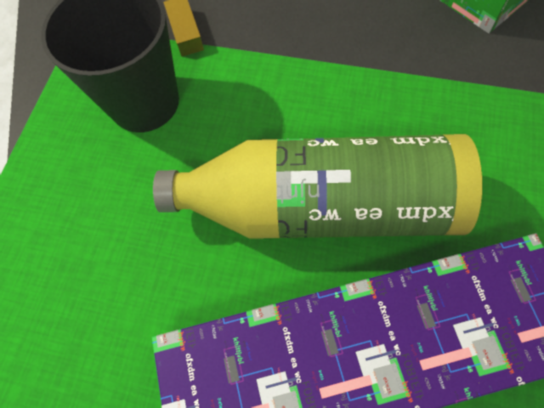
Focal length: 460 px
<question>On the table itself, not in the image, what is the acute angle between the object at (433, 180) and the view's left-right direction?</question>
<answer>0°</answer>
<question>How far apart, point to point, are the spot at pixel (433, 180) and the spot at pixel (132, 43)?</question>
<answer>10.4 inches</answer>
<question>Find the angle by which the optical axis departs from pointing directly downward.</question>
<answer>23°</answer>
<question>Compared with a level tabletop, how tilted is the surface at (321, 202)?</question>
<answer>41°</answer>
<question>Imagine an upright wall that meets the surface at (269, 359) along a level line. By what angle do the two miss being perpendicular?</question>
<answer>0°</answer>
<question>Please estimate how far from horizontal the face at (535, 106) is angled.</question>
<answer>0°</answer>
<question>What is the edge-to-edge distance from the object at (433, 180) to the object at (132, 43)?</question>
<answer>2.3 inches</answer>
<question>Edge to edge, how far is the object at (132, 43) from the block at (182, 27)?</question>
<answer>0.9 inches</answer>
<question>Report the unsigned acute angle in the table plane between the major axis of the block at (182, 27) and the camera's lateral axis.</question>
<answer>72°</answer>
